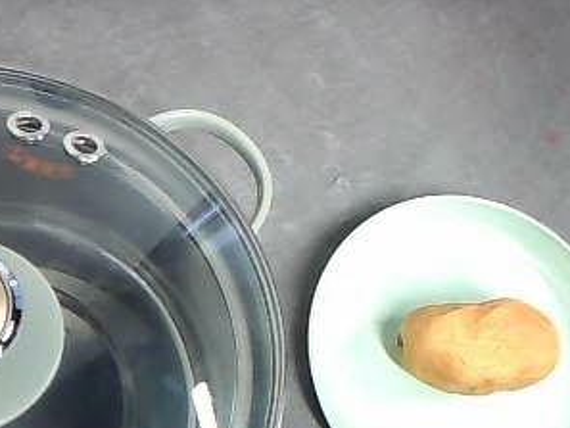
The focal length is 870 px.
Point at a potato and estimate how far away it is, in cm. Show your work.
Position in the image: (467, 348)
Endpoints: (401, 355), (557, 340)
Size in pixels = √((557 − 401)² + (355 − 340)²) = 157 px
Physical size ≈ 8.7 cm
Depth = focal length × physical size ÷ size in pixels = 870 × 8.7 ÷ 157 = 48.2 cm
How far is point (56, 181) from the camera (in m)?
0.372
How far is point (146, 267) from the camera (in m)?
0.429
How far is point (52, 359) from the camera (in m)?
0.303
